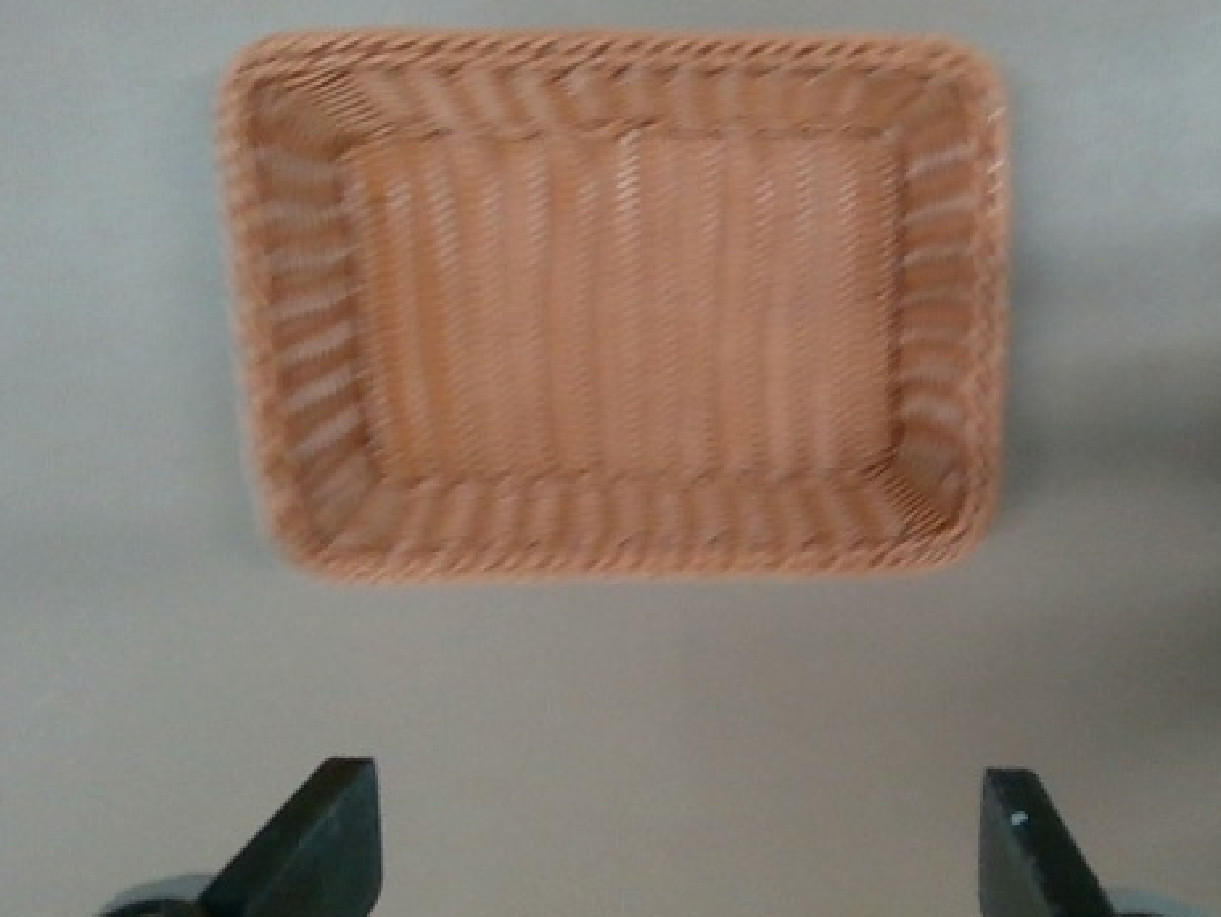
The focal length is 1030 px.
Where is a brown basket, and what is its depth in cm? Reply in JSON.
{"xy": [606, 305], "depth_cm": 51.7}
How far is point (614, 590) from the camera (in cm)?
55.1
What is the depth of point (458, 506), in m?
0.52
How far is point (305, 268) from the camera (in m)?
0.48
